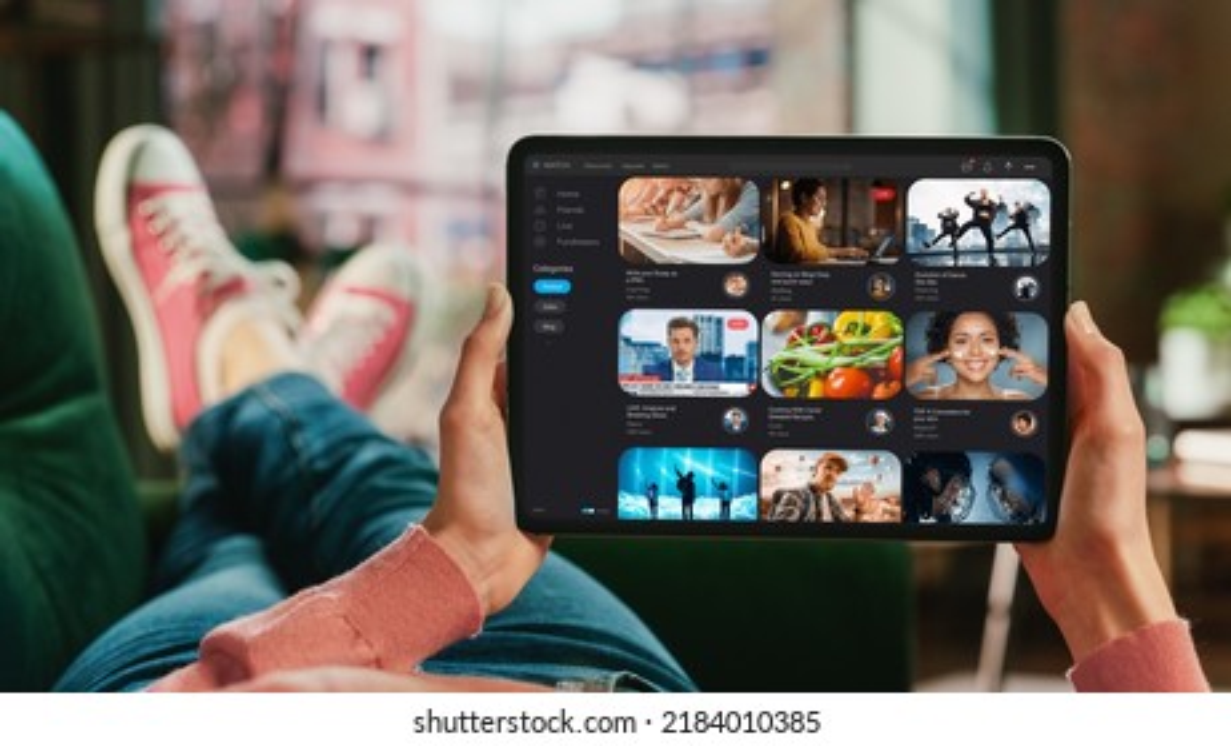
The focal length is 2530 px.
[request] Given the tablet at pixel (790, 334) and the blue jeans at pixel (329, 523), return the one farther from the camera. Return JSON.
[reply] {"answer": "blue jeans"}
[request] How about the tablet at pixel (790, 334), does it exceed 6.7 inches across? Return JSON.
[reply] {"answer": true}
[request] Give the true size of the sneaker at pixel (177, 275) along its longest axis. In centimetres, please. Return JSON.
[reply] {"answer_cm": 26.2}
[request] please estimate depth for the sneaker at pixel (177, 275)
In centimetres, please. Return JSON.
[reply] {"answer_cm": 231.0}
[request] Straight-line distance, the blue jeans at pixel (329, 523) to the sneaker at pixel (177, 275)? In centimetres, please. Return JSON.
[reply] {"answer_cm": 61.7}
